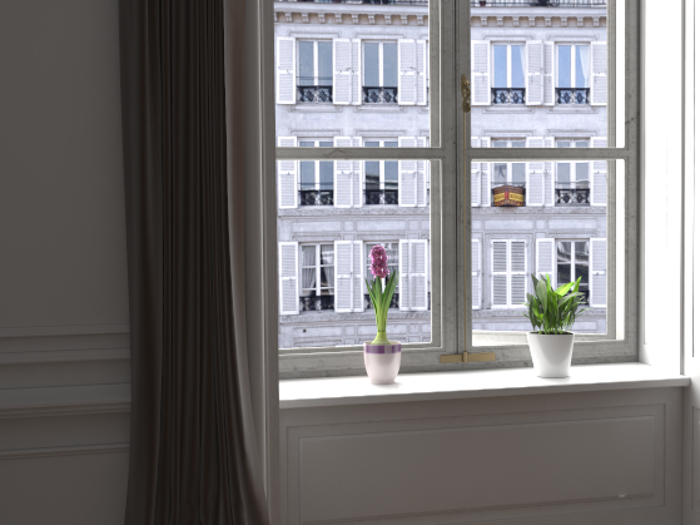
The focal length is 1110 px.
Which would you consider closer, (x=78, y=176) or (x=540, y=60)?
(x=78, y=176)

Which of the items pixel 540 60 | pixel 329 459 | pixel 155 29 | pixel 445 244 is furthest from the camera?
pixel 540 60

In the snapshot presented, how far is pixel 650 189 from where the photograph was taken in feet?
13.3

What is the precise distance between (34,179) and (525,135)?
437cm

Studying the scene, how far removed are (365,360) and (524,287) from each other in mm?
3374

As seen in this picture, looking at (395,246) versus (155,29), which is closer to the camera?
(155,29)

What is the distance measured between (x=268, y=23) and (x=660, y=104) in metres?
1.58

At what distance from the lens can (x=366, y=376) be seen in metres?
3.95

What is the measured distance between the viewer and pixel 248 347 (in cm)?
316

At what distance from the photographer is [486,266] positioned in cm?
699

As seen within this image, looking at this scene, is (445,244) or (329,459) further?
(445,244)

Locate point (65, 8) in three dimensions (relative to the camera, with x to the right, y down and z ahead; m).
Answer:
(-0.77, -0.69, 3.06)

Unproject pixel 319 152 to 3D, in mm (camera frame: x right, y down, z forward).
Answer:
(-104, -386, 3877)

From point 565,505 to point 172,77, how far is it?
1.97 metres

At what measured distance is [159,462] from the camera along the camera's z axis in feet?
10.1

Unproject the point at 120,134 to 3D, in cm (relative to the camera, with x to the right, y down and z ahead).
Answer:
(-63, -35, 311)

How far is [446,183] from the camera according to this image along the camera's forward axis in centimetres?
397

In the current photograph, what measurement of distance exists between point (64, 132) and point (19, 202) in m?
0.23

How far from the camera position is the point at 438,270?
13.6 ft

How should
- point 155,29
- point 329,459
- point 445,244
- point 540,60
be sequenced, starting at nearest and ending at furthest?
point 155,29, point 329,459, point 445,244, point 540,60

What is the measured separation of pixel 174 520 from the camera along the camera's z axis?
307 centimetres

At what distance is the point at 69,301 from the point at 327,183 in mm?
3821

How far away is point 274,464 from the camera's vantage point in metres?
3.23
